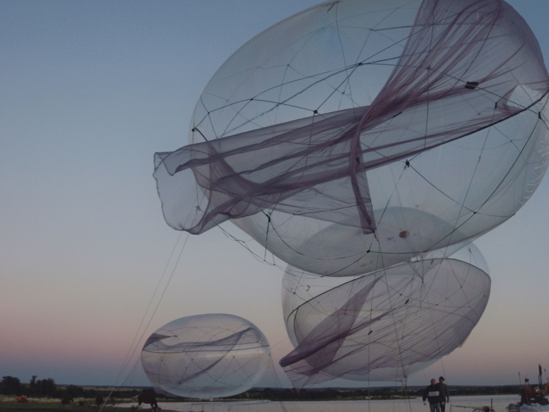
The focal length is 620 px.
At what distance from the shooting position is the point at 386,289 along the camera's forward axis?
16131 millimetres

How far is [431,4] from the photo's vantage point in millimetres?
11002

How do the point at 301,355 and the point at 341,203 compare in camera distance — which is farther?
the point at 301,355

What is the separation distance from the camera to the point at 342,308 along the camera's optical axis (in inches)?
622

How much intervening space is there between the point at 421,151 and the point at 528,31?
345cm

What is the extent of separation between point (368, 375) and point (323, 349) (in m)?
3.43

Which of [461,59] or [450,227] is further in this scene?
[450,227]

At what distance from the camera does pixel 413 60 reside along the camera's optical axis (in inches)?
408

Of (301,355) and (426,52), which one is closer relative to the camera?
(426,52)

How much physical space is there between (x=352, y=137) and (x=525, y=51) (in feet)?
12.5

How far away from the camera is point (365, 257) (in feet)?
43.5

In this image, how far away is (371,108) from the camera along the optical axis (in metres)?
9.94

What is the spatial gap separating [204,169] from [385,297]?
24.0ft

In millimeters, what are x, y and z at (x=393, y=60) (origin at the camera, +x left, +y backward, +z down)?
(-2079, -10715, -2545)

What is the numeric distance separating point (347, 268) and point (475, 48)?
5490mm

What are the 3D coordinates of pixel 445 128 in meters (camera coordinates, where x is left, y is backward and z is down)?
(-2.88, -10.34, -1.31)

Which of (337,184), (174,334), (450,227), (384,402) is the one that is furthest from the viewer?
(384,402)

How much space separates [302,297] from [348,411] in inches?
583

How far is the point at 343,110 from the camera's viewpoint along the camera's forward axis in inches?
413

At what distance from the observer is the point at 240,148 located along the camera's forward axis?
10.5 m

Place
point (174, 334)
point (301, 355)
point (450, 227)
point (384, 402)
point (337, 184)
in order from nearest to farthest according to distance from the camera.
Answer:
point (337, 184), point (450, 227), point (301, 355), point (174, 334), point (384, 402)

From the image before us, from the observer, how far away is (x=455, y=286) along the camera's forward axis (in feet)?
56.9

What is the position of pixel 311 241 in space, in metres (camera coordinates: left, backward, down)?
(-0.78, -12.95, 0.75)
